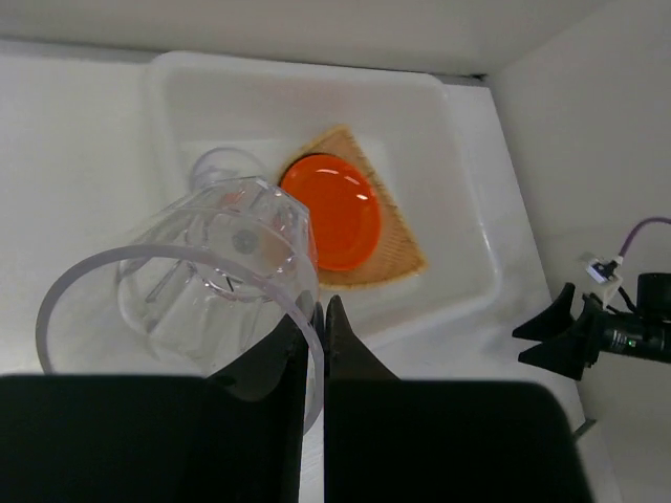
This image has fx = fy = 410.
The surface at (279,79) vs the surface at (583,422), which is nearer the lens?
the surface at (279,79)
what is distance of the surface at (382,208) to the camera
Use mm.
about 574 millimeters
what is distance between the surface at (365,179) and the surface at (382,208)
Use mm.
about 46 millimeters
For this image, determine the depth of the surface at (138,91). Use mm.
about 454 millimeters
